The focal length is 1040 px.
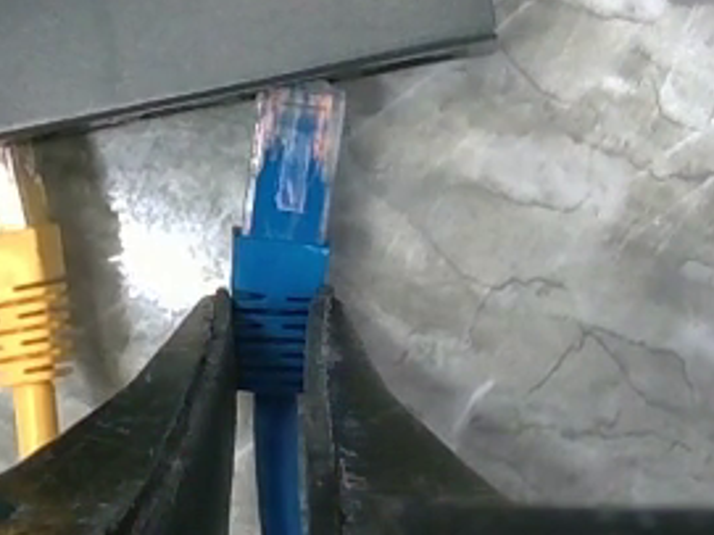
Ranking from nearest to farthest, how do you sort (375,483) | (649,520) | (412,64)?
(649,520) < (375,483) < (412,64)

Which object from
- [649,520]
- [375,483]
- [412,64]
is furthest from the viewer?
[412,64]

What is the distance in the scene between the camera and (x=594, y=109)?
149 millimetres

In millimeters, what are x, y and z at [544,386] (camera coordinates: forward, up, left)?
(154, -17, -27)

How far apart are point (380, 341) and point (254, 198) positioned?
0.100ft

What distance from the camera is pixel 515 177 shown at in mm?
151

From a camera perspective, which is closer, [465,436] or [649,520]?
[649,520]

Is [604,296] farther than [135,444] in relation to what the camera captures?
Yes

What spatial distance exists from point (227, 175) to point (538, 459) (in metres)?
0.062

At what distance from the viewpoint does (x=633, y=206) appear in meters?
0.150

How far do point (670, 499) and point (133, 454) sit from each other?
93 mm

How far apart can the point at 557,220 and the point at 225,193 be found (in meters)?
0.049

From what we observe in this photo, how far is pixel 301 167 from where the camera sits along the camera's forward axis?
0.141 metres

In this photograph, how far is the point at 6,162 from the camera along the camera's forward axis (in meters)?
0.144

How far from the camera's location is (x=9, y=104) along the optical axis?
0.436ft

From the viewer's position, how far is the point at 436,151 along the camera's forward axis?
0.152 meters

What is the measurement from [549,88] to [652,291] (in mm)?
33

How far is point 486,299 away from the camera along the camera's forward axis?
0.503ft

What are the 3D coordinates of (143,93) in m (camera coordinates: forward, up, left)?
(0.131, 0.022, 0.027)

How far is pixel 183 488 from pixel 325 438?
0.53 inches

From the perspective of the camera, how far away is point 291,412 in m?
0.150

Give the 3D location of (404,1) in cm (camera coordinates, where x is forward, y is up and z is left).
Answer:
(12.8, 3.3, -0.6)
